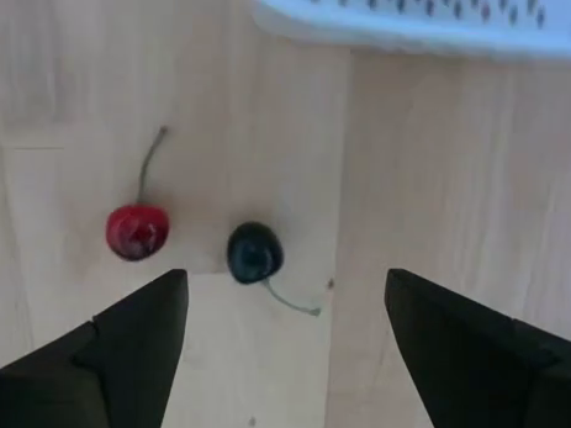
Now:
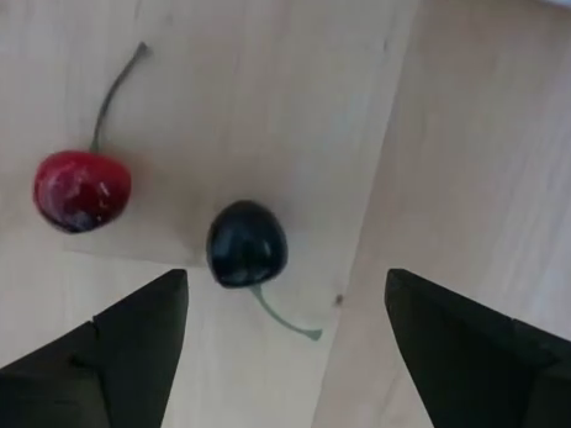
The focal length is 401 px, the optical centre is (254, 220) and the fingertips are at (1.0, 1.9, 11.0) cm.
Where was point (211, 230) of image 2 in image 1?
[228, 245]
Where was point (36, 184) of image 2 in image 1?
[107, 232]
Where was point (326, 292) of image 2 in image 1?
[319, 280]
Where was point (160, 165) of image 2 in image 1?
[187, 203]
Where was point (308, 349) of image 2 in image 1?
[312, 324]
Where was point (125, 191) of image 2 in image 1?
[165, 227]
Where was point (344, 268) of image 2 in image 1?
[330, 260]
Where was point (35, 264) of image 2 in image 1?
[109, 287]
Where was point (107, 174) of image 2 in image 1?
[152, 217]
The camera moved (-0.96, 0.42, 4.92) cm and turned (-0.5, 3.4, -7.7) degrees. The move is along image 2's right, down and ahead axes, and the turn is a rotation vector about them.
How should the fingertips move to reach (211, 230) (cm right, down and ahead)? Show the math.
In image 1: (228, 245)
Lens distortion: small, but the point shifts too little to triangulate reliably
Depth by eye ≈ 11.5 cm
Right of the camera = (x - centre x) × depth / focal length = (211 - 254) × 11.5 / 401 = -1.2 cm
Down from the camera = (y - centre y) × depth / focal length = (230 - 220) × 11.5 / 401 = 0.3 cm
From the fingertips = (right, down, depth) - fingertips = (-1.2, 0.3, 11.5) - (1.0, 1.9, 11.0) = (-2.2, -1.6, 0.5) cm
Between the fingers? maybe
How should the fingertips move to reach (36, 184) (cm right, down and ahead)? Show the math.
In image 1: (107, 232)
Lens distortion: small
Without the rotation = (107, 232) rotated by (0.5, -3.4, 7.7) degrees = (79, 207)
Disparity in x = 79 - 36 = 43 px
Pixels from centre = 79 - 254 = -175 px
Depth = (focal length × move right - pixels from centre × move ahead) / disparity = (401 × (-0.96) - (-175) × 4.92) / 43 = (-384.96 - (-861)) / 43 = 476.04 / 43 = 11.1 cm
Right of the camera = (x - centre x) × depth / focal length = (36 - 254) × 11.1 / 401 = -6.0 cm
Down from the camera = (y - centre y) × depth / focal length = (184 - 220) × 11.1 / 401 = -1.0 cm
From the fingertips = (right, down, depth) - fingertips = (-6.0, -1.0, 11.1) - (1.0, 1.9, 11.0) = (-7.0, -2.9, 0.1) cm
Between the fingers? no
